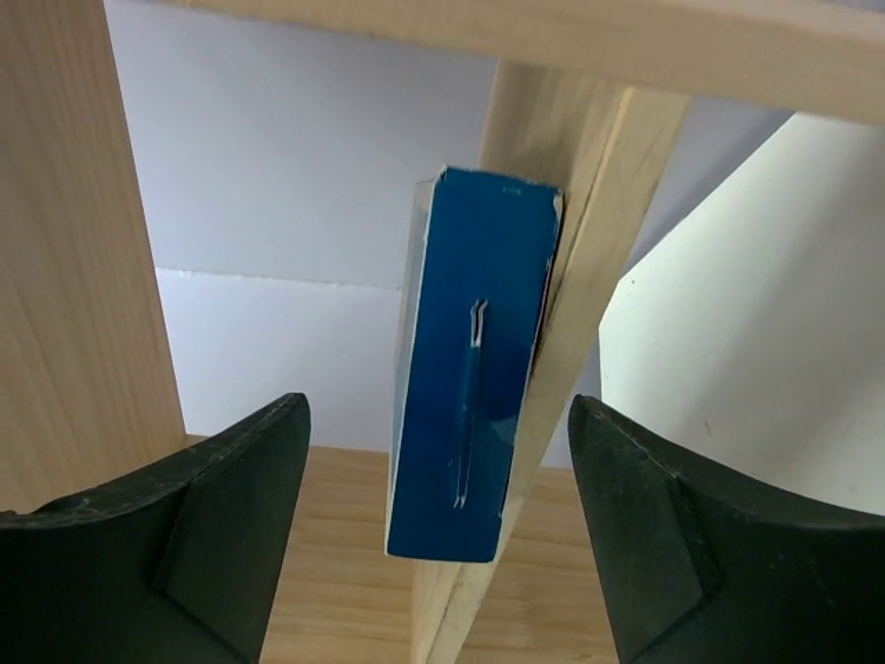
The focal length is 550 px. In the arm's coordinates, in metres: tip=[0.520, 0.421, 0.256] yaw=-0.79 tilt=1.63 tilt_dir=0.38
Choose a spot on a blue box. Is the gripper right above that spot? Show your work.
Blue box: at (484, 238)
Where the gripper would land: (446, 400)
Gap right in the picture ≈ 0.046 m
Gap up in the picture ≈ 0.005 m
Picture right, in the arm's axes = (cos(yaw), sin(yaw)) = (cos(-0.79), sin(-0.79)) = (0.704, -0.710)
Picture up, in the arm's axes = (-sin(yaw), cos(yaw)) = (0.710, 0.704)
Move = gap right × picture right + gap up × picture up = 0.046 × (0.704, -0.710) + 0.005 × (0.710, 0.704) = (0.036, -0.029) m
Goal = tip + move = (0.520, 0.421) + (0.036, -0.029) = (0.556, 0.392) m
Distance to move = √(0.036² + (-0.029)²) = 0.046 m
Lined up (within 0.02 m)? 0.046 ≥ 0.02, so no
